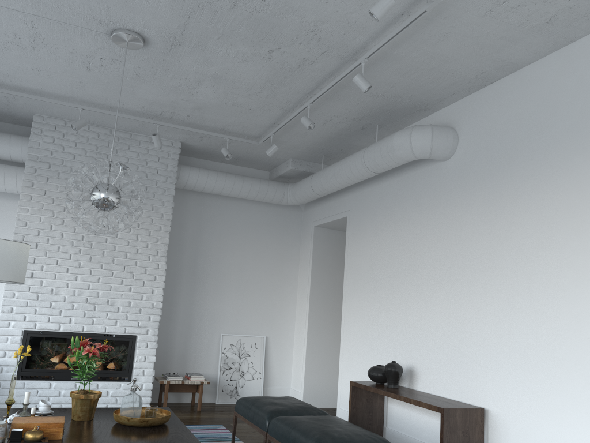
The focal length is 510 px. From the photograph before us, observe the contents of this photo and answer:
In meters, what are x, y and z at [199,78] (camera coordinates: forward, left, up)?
(4.59, 0.86, 1.28)

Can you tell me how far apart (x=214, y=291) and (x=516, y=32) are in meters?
4.82

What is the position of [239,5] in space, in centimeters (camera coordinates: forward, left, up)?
(345, 37, 146)

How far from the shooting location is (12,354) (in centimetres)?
535

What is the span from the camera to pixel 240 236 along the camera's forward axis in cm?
715

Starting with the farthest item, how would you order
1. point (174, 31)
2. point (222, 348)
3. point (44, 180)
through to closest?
point (222, 348), point (44, 180), point (174, 31)

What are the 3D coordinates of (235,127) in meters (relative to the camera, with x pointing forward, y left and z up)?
(5.74, 0.66, 1.06)

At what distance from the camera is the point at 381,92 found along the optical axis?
4608 millimetres

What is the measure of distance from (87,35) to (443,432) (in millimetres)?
3999

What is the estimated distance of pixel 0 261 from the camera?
97.4 inches

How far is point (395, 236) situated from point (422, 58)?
1.94 metres

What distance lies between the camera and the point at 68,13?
369cm

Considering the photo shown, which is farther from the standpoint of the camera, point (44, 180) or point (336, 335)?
point (336, 335)

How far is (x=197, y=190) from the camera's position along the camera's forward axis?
6.64 meters

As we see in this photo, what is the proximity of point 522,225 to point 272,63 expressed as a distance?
2.34m

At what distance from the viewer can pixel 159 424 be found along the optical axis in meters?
3.41

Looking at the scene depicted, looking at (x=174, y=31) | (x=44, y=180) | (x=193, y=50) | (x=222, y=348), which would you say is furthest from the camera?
(x=222, y=348)

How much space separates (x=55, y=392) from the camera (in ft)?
17.9

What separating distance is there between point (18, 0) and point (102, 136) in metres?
2.51

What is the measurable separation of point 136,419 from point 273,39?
2.84 meters

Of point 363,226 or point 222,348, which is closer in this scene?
point 363,226

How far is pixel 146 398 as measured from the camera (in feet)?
19.1

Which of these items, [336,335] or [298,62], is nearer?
[298,62]
